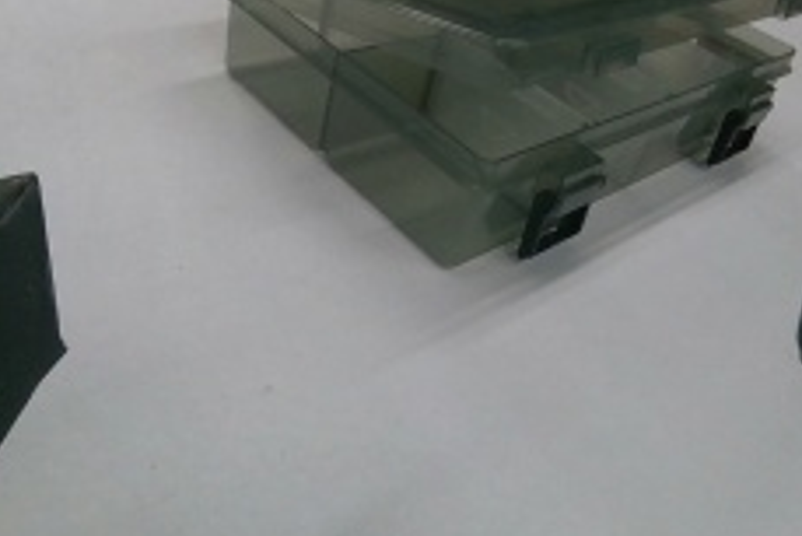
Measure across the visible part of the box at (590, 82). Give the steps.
True size ≈ 20.0 cm
Endpoints: (271, 111), (784, 66)
Size in the image = √((784 - 271)² + (111 - 66)²) = 515 px
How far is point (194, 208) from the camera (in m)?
0.230
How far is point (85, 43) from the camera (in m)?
0.294
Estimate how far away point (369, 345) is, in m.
0.201
